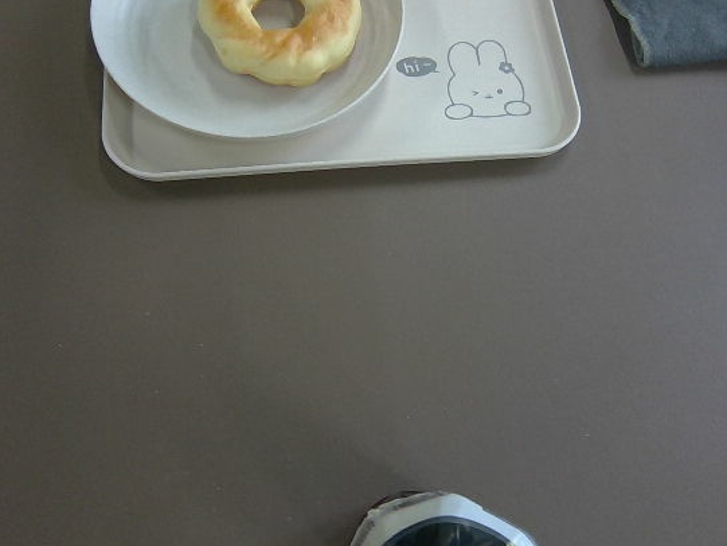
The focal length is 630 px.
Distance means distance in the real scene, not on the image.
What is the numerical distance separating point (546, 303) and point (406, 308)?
86mm

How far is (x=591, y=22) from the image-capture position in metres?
0.450

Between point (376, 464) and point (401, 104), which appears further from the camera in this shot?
point (401, 104)

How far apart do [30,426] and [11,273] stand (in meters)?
0.089

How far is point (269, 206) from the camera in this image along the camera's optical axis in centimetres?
38.9

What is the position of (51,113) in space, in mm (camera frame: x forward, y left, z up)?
(401, 197, 101)

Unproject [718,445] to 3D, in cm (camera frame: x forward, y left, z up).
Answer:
(35.5, -20.5, -10.0)

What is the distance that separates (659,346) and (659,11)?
0.815ft

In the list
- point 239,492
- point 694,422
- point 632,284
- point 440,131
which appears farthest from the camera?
point 440,131

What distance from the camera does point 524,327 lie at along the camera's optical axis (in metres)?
0.372

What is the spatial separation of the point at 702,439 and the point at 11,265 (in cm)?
41.2

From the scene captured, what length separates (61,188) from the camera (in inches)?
15.16

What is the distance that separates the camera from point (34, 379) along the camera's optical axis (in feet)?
1.142

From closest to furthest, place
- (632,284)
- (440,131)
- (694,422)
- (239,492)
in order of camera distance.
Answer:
(239,492), (694,422), (632,284), (440,131)

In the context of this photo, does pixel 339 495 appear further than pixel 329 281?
No

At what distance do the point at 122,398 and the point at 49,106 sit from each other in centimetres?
19.5

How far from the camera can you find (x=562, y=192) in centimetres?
40.3

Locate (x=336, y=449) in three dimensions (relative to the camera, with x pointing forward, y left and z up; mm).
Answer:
(344, 15, -97)

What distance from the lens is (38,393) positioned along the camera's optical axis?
34.6 cm

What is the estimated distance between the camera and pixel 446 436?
35.0 cm

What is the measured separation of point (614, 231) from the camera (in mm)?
396

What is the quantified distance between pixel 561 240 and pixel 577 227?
1.4 cm
